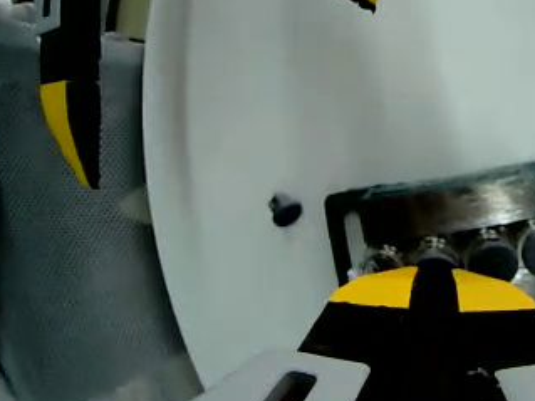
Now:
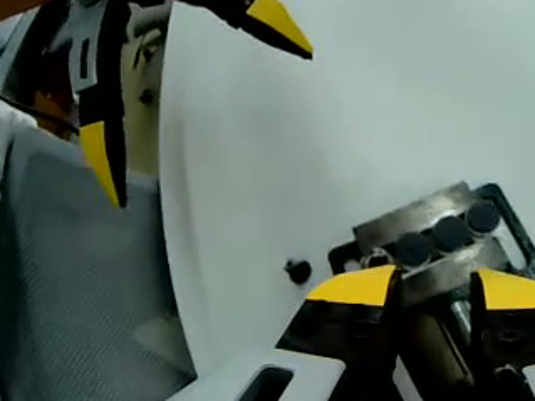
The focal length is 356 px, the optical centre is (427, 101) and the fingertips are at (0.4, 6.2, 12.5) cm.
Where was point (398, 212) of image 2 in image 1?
[432, 194]
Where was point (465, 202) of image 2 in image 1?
[526, 203]
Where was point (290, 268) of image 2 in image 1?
[276, 208]
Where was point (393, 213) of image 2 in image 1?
[425, 194]
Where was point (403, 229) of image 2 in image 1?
[435, 224]
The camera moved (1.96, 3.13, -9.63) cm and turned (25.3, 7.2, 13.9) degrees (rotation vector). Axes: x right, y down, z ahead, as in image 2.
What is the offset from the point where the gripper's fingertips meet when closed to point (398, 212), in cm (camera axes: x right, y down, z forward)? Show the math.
Same point in image 1: (432, 194)
Lens distortion: small
Without the rotation = (432, 194) rotated by (-25.3, -7.2, -13.9) degrees = (433, 399)
Parallax in y = 399 - 212 = 187 px
Pixels from centre = 399 - 101 = 298 px
Depth = (focal length * move down - pixels from centre * move ahead) / parallax = (356 * 3.13 - 298 * (-9.63)) / 187 = (1114.28 - (-2869.74)) / 187 = 3984.02 / 187 = 21.3 cm
Right of the camera: about -1.8 cm
Down from the camera: about 6.8 cm
From the fingertips = (right, down, depth) - fingertips = (-1.8, 6.8, 21.3) - (0.4, 6.2, 12.5) = (-2.2, 0.6, 8.8) cm
Between the fingers? no
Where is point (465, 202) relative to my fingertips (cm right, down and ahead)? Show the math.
Same point in image 1: (526, 203)
Lens distortion: small
Without the rotation = (526, 203) rotated by (-25.3, -7.2, -13.9) degrees = (545, 372)
Parallax in y = 372 - 202 = 170 px
Pixels from centre = 372 - 101 = 271 px
Depth = (focal length * move down - pixels from centre * move ahead) / parallax = (356 * 3.13 - 271 * (-9.63)) / 170 = (1114.28 - (-2609.73)) / 170 = 3724.01 / 170 = 21.9 cm
Right of the camera: about 2.4 cm
Down from the camera: about 6.4 cm
From the fingertips = (right, down, depth) - fingertips = (2.4, 6.4, 21.9) - (0.4, 6.2, 12.5) = (2.0, 0.2, 9.4) cm
Between the fingers? no
